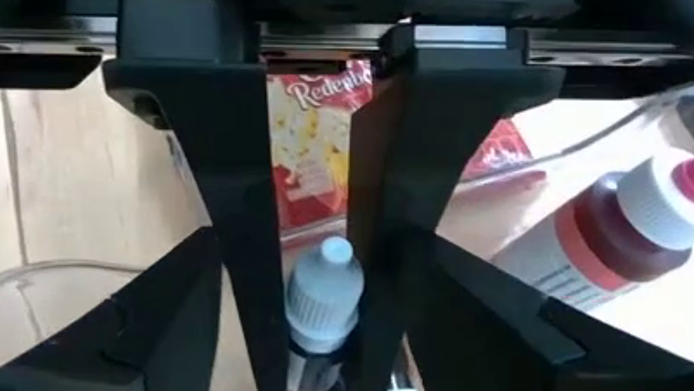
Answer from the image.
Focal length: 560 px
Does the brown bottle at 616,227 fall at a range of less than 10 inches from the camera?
yes
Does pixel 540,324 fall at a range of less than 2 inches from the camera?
no
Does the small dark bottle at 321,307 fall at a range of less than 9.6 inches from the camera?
yes
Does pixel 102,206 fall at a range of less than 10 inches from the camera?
yes
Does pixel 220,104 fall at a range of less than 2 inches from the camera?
no
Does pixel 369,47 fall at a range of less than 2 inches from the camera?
no
